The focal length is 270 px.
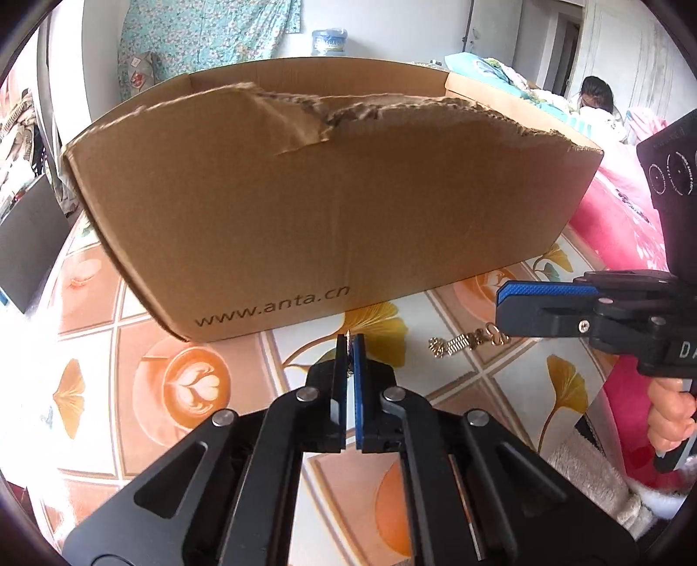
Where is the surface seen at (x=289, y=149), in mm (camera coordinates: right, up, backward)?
(-17, 36, -67)

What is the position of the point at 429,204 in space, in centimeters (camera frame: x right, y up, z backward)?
(3.3, 3.0, -10.4)

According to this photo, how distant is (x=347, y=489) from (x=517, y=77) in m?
1.20

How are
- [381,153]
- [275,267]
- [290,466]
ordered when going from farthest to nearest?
[275,267] → [381,153] → [290,466]

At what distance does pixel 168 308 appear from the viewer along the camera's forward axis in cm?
9.8

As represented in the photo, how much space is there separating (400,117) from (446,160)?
0.093 ft

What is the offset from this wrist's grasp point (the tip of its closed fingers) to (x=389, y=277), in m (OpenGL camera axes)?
(0.020, 0.035, -0.007)

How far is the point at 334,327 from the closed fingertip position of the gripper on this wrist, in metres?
0.02

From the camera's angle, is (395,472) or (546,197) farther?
(546,197)

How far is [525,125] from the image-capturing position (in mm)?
187

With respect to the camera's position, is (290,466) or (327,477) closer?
(290,466)

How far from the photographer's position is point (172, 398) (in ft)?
0.34

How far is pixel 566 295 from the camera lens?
0.09 metres

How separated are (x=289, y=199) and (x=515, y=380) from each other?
15.0 centimetres

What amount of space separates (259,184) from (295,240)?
2.8 centimetres

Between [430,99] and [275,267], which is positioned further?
[275,267]

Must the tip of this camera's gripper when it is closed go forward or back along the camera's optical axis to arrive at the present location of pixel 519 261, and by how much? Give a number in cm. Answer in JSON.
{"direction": "forward", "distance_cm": 5.9}

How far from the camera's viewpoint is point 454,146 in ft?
0.27

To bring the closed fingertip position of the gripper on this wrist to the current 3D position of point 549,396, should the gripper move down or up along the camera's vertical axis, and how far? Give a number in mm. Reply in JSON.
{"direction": "down", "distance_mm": 38}

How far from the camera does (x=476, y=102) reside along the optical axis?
0.23m

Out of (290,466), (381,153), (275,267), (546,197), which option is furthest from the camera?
(546,197)

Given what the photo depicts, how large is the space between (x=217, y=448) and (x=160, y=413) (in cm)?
7.9

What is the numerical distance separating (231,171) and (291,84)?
0.23 meters

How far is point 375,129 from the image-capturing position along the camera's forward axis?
0.232 ft

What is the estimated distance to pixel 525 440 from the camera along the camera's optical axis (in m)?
0.10

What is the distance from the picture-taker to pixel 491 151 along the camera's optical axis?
0.09 meters

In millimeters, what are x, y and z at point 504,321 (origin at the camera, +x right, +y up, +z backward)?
(67, -19, -102)
